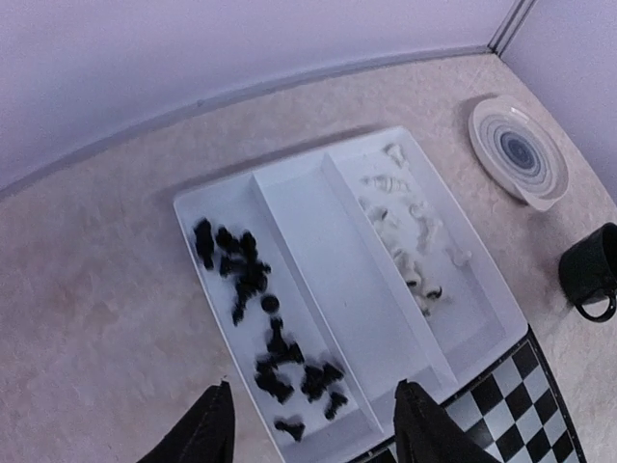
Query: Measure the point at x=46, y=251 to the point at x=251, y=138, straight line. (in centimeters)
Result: About 26.0 cm
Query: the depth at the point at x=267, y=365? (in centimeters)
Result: About 26.9 cm
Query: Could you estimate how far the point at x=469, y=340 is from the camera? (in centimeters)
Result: About 30.9 cm
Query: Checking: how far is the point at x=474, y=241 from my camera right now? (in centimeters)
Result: About 32.9 cm
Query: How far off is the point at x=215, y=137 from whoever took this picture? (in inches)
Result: About 14.5 in
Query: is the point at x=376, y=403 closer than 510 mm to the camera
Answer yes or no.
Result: Yes
